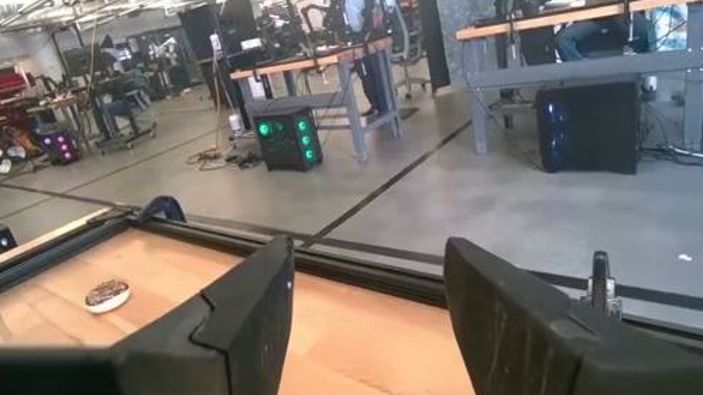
- sensor-to-spot at pixel (119, 141) distance: 5.10 m
- the spot at pixel (664, 178) depth from viewpoint: 2.44 m
- real distance the spot at pixel (482, 28) to the spot at pixel (59, 241): 2.43 m
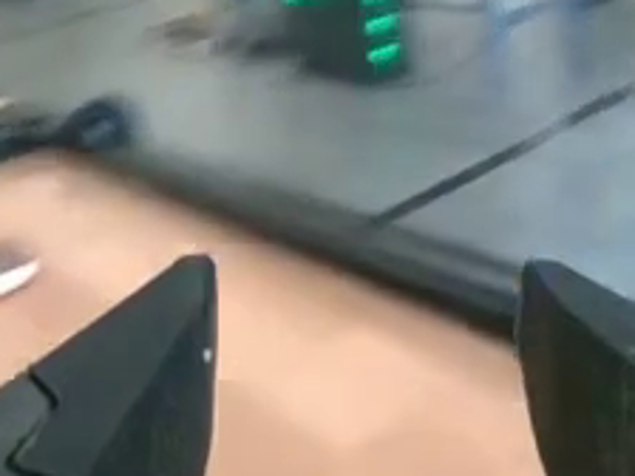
- sensor-to-spot at pixel (437, 66) distance: 3.40 m
- the spot at pixel (253, 457) depth from viewpoint: 0.39 m
- real distance the spot at pixel (437, 66) to the spot at pixel (253, 457): 3.13 m
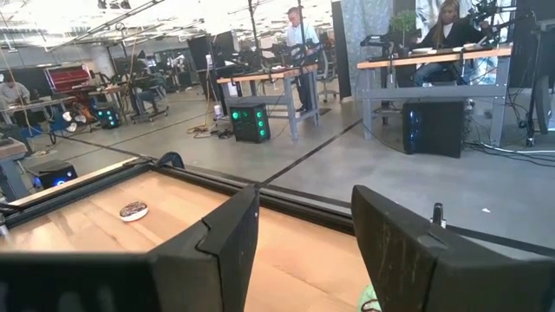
- sensor-to-spot at pixel (52, 212) distance: 0.61 m
- the spot at pixel (283, 62) depth from viewpoint: 3.69 m
- real distance the spot at pixel (166, 98) to the spot at pixel (505, 246): 5.23 m
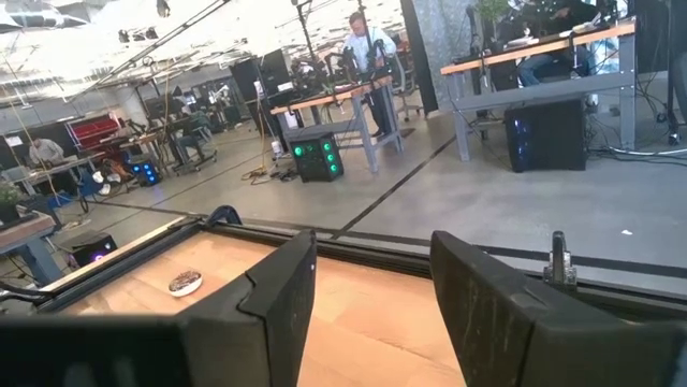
- sensor-to-spot at pixel (583, 79) distance: 2.42 m
- the spot at pixel (390, 162) depth from viewpoint: 3.80 m
- real distance the spot at pixel (244, 188) to the spot at pixel (583, 79): 3.58 m
